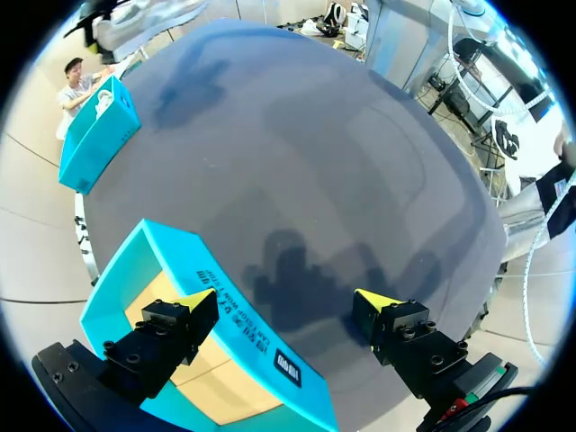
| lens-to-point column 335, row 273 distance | 29.6 cm. |
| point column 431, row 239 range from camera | 29.8 cm. |
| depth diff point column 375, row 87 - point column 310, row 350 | 10.8 cm. |
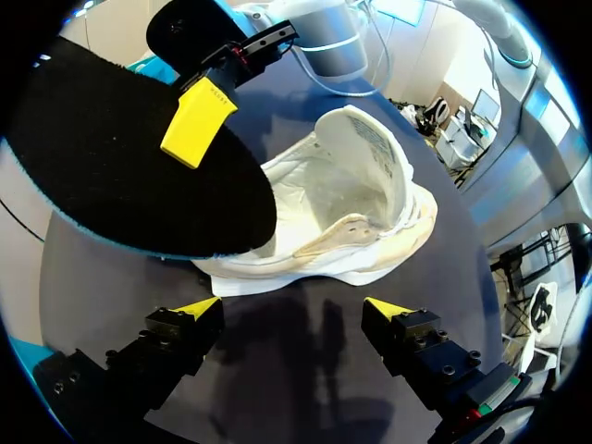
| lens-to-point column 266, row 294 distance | 19.4 cm. |
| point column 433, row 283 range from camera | 21.1 cm. |
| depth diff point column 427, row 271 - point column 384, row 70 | -129.5 cm. |
